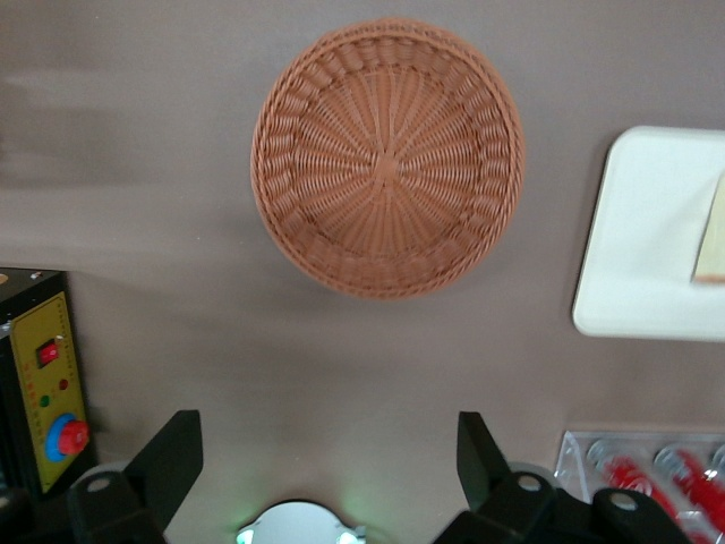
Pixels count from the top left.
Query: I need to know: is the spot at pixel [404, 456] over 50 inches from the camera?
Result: nope
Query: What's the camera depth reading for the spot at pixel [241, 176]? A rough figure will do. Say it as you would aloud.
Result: twenty-one inches
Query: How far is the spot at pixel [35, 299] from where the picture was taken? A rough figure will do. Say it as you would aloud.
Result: twenty inches
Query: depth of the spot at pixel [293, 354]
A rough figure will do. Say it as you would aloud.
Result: twenty-four inches
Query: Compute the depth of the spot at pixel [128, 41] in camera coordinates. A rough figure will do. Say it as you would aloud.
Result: nineteen inches
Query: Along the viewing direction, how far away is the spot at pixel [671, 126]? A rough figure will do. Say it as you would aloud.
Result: twenty inches
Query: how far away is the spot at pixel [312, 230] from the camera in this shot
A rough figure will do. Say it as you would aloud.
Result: twenty-one inches
